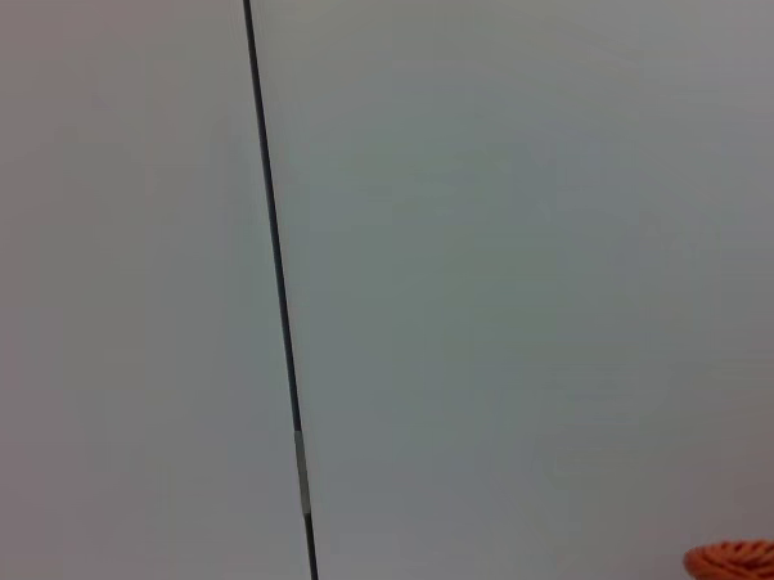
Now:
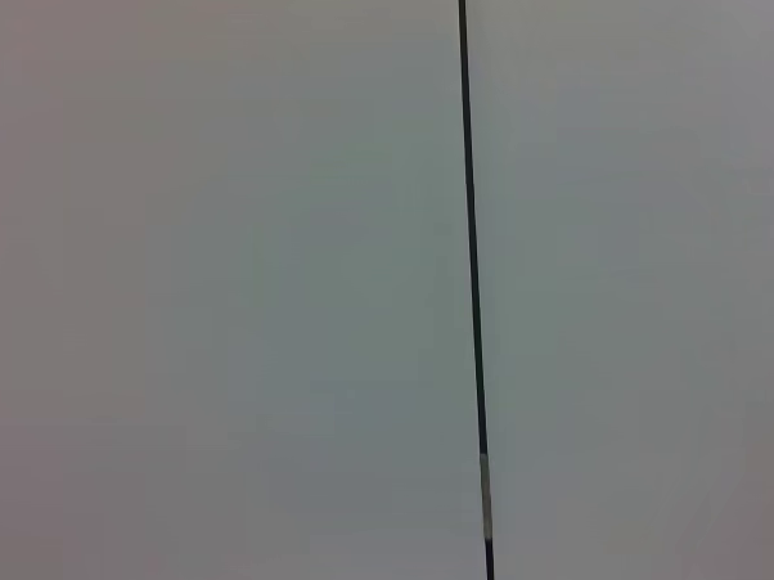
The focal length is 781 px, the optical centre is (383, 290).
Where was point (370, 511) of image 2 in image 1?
[190, 502]
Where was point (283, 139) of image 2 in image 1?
[71, 135]
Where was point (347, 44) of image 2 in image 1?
[132, 36]
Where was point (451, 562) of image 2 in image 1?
[274, 542]
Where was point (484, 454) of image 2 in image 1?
[298, 431]
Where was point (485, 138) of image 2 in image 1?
[279, 127]
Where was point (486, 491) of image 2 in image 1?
[303, 470]
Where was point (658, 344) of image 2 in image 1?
[454, 314]
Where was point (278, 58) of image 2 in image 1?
[59, 52]
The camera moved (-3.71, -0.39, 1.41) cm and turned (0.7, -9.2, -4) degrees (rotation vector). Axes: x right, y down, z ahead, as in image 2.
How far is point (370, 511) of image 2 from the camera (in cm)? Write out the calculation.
In image 1: (190, 502)
Lens distortion: small
With the camera's turn undone = (190, 502) rotated by (-0.7, 9.2, 4) degrees = (304, 497)
Parallax in x = 304 - 370 = -66 px
Pixels from centre = 304 - 383 = -79 px
Depth = (focal length × move right - pixels from centre × move ahead) / parallax = (781 × (-3.71) - (-79) × 1.41) / (-66) = (-2897.51 - (-111.39)) / (-66) = -2786.12 / (-66) = 42.2 cm
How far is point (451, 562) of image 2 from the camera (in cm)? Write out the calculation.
In image 1: (274, 542)
Lens distortion: small
With the camera's turn undone = (274, 542) rotated by (-0.7, 9.2, 4) degrees = (382, 546)
Parallax in x = 382 - 451 = -69 px
Pixels from centre = 382 - 383 = -1 px
Depth = (focal length × move right - pixels from centre × move ahead) / parallax = (781 × (-3.71) - (-1) × 1.41) / (-69) = (-2897.51 - (-1.41)) / (-69) = -2896.1 / (-69) = 42.0 cm
